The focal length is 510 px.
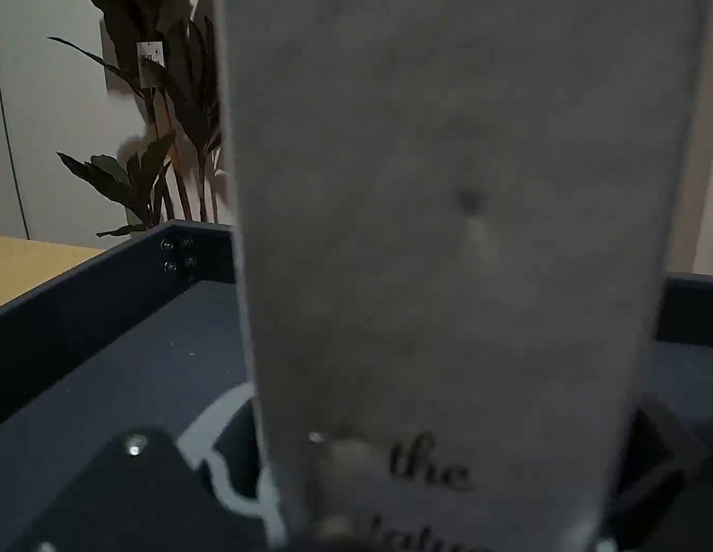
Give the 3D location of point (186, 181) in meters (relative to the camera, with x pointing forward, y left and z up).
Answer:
(1.658, 0.548, 0.294)

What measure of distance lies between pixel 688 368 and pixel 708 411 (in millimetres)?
45

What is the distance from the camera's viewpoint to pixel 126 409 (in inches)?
13.12

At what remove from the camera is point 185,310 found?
1.448 feet

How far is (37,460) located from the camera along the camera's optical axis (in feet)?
0.96

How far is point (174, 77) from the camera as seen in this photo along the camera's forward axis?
1450 mm

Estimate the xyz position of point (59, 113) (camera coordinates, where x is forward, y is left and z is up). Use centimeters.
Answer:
(199.5, 119.5, 62.3)

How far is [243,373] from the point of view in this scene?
1.186 feet

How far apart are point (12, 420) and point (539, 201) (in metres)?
0.38

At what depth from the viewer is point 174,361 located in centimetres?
37.6

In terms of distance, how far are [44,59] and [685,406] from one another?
7.747ft

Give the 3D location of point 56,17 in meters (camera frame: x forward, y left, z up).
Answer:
(1.822, 1.163, 0.950)

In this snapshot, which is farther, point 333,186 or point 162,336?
point 162,336

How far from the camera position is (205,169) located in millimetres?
1610

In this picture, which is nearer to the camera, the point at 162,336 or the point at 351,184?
the point at 351,184

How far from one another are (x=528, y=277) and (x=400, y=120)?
0.072 ft

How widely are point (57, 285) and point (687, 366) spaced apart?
437 mm

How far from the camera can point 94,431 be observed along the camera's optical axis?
31.5cm

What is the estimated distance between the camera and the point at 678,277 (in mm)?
315

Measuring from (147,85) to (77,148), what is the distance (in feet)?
2.64

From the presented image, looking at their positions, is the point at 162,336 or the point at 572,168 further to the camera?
the point at 162,336
